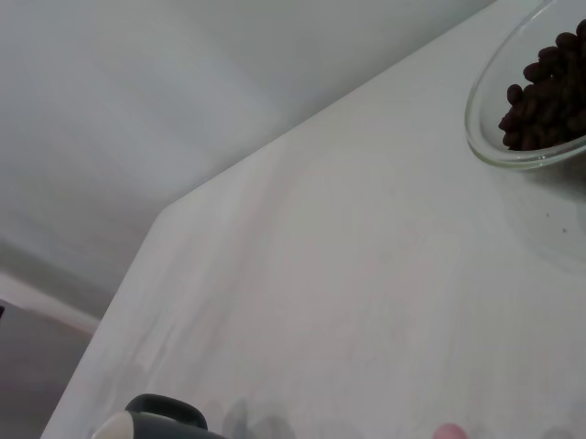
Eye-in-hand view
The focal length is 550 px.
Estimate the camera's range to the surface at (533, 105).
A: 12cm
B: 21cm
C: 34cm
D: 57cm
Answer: B
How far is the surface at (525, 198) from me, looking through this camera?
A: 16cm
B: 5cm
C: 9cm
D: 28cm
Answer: D
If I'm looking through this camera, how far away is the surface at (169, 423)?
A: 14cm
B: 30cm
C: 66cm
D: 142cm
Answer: B
